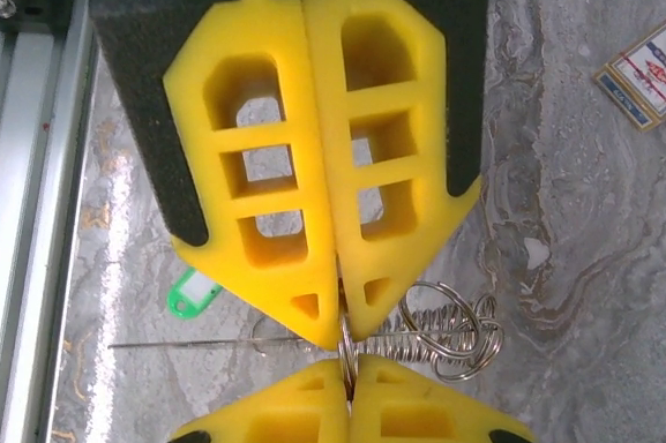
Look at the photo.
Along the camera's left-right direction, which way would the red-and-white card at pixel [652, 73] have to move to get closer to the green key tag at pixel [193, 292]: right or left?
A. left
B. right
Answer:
A. left
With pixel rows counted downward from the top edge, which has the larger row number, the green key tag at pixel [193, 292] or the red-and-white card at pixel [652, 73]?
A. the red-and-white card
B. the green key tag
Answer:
B. the green key tag
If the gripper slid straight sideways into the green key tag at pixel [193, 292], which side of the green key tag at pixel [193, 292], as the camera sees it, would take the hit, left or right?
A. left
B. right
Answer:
B. right
